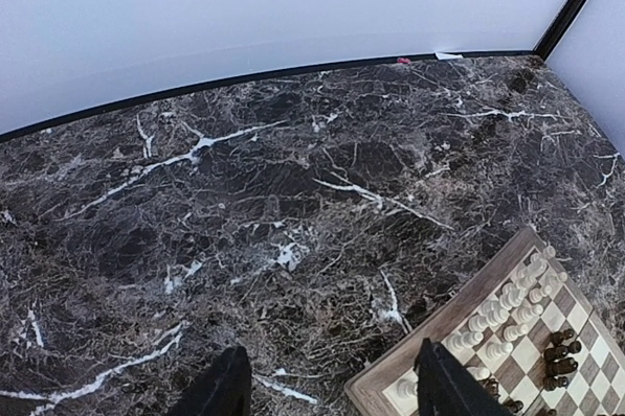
Is the chessboard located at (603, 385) on the left or right of the gripper as seen in the photo? right
From the tips of the fingers, how far forward along the approach axis is the small dark brown pawn located at (555, 353)? Answer in cm. Number only. 12.5
Need depth of the chessboard from the camera. Answer in cm. Number only. 28.1
Gripper needs to face the small dark brown pawn located at (555, 353). What's the shift across and up/down? Answer in cm. right 23.3, down 20.0
in gripper frame, up/down to the chessboard? Answer in cm. down 25.4
